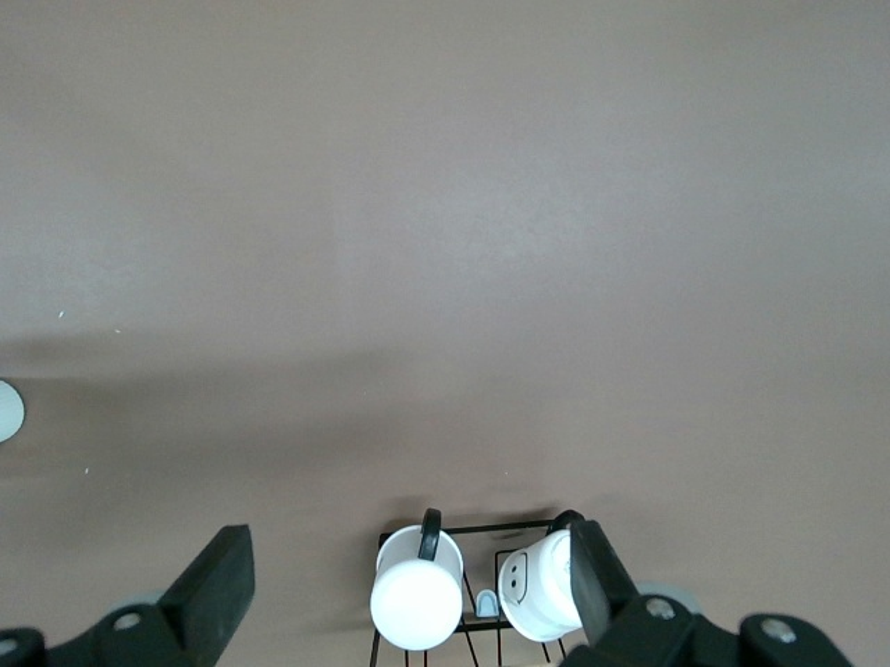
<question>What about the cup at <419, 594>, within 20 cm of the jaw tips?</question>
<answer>no</answer>
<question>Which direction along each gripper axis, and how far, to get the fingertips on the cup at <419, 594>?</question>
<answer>left: 1.3 cm, down: 21.7 cm and forward: 30.9 cm</answer>
